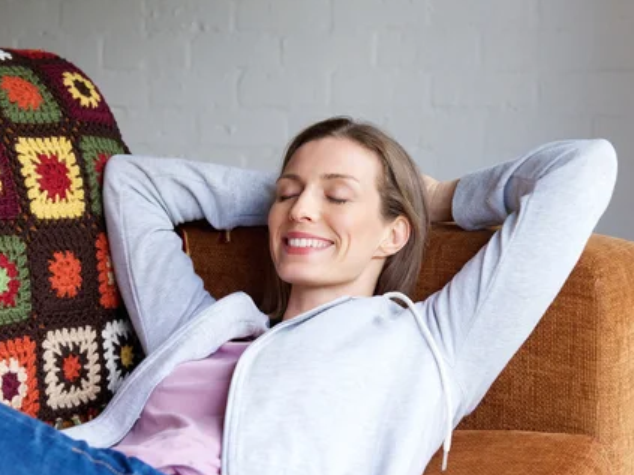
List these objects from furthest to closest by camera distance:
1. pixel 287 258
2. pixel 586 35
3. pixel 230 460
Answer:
pixel 586 35 → pixel 287 258 → pixel 230 460

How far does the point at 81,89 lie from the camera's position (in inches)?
63.2

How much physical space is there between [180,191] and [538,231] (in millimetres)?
563

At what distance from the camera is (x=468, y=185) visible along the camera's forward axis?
153 cm

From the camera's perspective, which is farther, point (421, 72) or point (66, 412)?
point (421, 72)

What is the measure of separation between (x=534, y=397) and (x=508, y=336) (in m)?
0.14

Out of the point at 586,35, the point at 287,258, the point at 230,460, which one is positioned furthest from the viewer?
the point at 586,35

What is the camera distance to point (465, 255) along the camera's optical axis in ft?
4.90

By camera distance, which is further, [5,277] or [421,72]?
[421,72]

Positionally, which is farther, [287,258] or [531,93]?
[531,93]

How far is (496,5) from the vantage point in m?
2.50

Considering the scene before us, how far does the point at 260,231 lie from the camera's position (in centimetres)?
167

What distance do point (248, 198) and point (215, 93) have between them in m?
1.23

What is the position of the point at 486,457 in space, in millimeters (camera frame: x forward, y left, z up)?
(1286, -204, -266)

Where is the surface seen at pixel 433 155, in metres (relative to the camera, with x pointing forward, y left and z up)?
(2.60, -0.29, 0.20)

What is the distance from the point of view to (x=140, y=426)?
1367mm

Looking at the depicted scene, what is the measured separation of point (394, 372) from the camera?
4.20ft

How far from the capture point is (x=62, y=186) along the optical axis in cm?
149

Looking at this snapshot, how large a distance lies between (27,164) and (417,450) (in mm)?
656

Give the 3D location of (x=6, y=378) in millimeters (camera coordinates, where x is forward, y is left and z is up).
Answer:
(1376, 403, -183)

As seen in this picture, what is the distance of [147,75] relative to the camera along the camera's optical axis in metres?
2.88

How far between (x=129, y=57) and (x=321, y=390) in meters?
1.87

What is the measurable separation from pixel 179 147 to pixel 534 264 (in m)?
1.70
